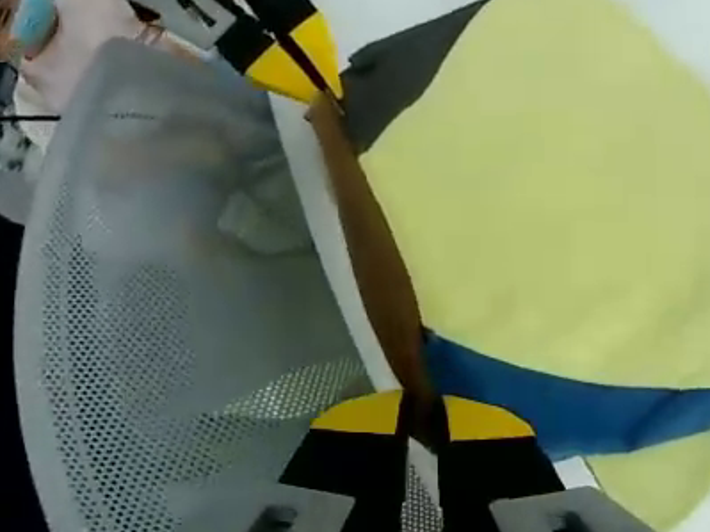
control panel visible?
No.
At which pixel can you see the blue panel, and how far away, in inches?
column 609, row 410, 5.3 inches
